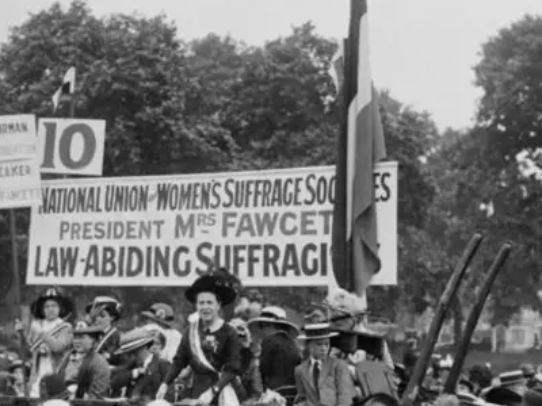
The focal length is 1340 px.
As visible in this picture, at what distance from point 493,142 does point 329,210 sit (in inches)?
1240

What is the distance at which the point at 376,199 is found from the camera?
13.5 metres

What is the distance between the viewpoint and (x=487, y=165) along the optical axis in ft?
150

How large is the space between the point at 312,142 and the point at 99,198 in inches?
1019

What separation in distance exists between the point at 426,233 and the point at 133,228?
35.2 meters

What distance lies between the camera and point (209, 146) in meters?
36.3

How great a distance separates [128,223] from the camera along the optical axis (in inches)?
628

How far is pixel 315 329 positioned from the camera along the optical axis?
9931 millimetres

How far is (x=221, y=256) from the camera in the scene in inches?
600

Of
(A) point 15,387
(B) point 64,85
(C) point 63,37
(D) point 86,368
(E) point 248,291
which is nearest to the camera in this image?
(D) point 86,368

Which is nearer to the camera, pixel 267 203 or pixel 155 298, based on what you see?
pixel 267 203

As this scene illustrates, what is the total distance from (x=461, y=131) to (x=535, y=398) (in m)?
49.4

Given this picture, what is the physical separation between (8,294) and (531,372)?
81.1 feet

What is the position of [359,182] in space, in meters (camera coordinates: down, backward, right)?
(-0.20, -13.16, 0.87)

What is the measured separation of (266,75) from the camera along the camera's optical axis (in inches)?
1713

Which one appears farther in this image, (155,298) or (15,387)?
(155,298)

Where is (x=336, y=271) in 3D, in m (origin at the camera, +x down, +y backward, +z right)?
(0.67, -13.13, 0.64)

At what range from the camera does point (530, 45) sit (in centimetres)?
4371

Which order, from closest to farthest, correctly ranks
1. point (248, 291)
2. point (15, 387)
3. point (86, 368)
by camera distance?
1. point (86, 368)
2. point (15, 387)
3. point (248, 291)

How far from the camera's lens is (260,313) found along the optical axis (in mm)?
12073

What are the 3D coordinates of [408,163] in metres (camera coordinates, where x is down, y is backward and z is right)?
(-1.28, -43.33, 4.41)

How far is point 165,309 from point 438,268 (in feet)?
118

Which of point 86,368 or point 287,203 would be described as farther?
point 287,203
